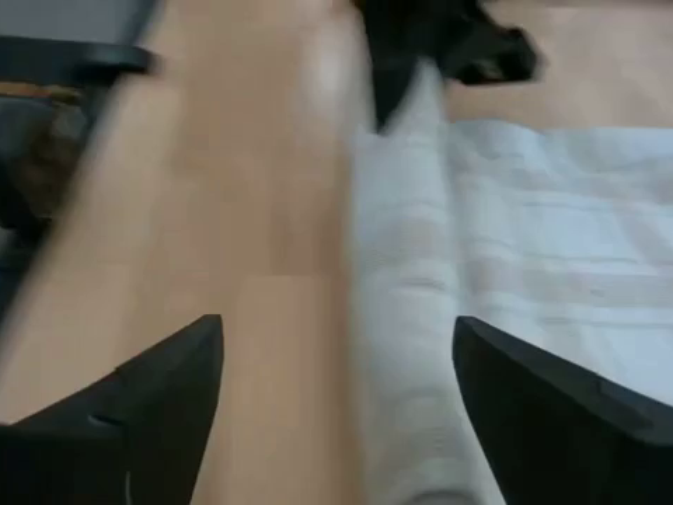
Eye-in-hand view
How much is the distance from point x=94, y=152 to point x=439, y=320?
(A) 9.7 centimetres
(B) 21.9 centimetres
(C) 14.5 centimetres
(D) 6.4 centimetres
(B) 21.9 centimetres

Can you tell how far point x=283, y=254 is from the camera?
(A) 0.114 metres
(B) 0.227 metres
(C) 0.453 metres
(B) 0.227 metres

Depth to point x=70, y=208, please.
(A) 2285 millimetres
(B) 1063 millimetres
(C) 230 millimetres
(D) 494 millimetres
(C) 230 millimetres

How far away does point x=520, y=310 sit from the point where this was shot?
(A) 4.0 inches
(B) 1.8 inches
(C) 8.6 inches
(C) 8.6 inches

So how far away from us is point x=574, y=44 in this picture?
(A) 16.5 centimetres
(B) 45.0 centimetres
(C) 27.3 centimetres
(B) 45.0 centimetres

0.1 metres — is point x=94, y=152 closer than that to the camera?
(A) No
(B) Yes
(A) No

